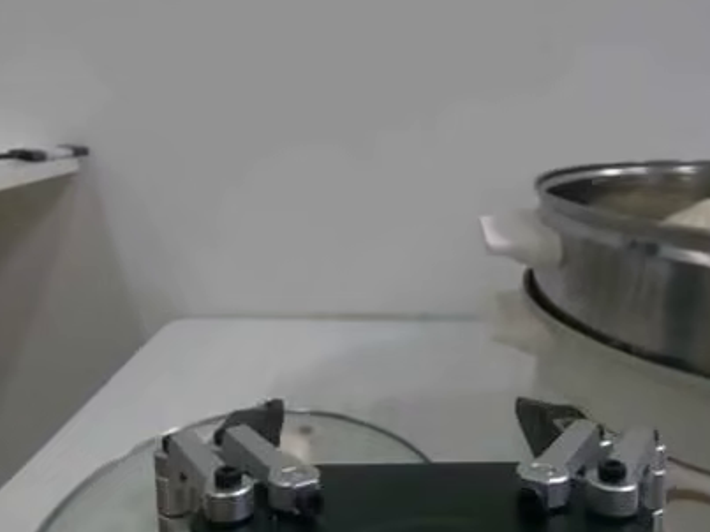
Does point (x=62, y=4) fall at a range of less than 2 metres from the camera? Yes
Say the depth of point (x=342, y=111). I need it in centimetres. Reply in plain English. Point (x=342, y=111) appears at a camera distance of 67.3 centimetres.
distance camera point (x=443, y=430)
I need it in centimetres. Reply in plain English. The camera sees point (x=443, y=430) at a depth of 49.9 centimetres.
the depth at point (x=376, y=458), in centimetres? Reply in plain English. The distance between the lens and point (x=376, y=458) is 45.6 centimetres.
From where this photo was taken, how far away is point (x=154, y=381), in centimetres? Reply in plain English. Relative to the camera, point (x=154, y=381) sits at a depth of 60.3 centimetres.
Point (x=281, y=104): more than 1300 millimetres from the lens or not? No
